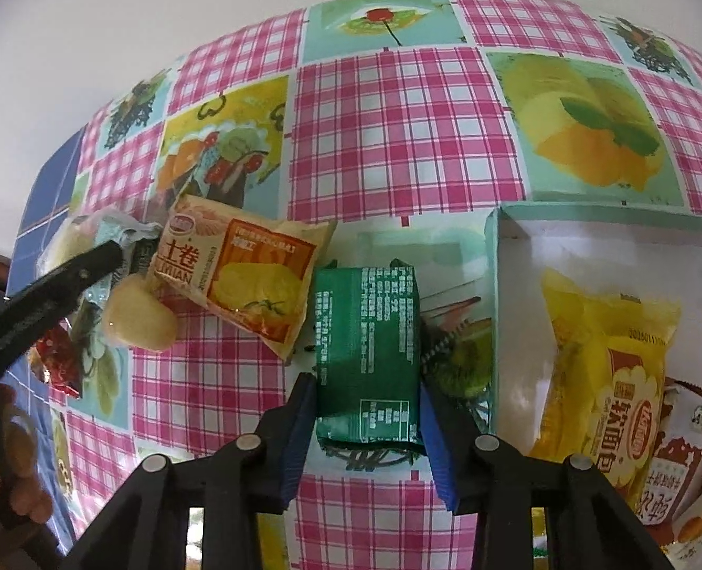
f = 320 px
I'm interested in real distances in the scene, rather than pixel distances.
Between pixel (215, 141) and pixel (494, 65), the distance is 8in.
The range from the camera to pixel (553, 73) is 6in.
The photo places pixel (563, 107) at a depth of 5in.
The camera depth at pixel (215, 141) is 8in.
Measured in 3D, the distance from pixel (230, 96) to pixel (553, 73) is 9in.
